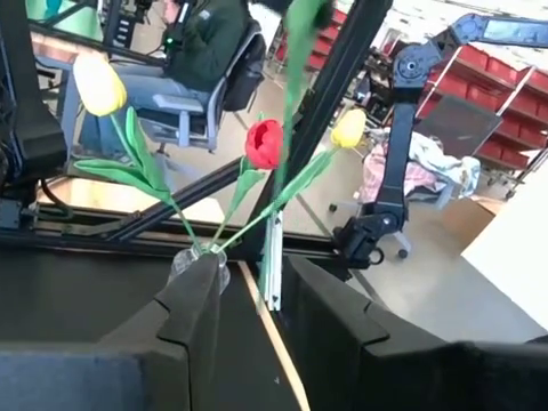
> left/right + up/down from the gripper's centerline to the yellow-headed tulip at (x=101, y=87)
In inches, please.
4.0 inches left, then 1.8 inches up
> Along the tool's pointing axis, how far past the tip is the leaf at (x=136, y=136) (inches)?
8.3 inches
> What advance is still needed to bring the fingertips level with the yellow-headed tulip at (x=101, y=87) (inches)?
7.7 inches
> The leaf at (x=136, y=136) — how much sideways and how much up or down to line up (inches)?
3.2 inches left, then 0.3 inches up
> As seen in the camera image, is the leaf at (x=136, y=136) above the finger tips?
yes
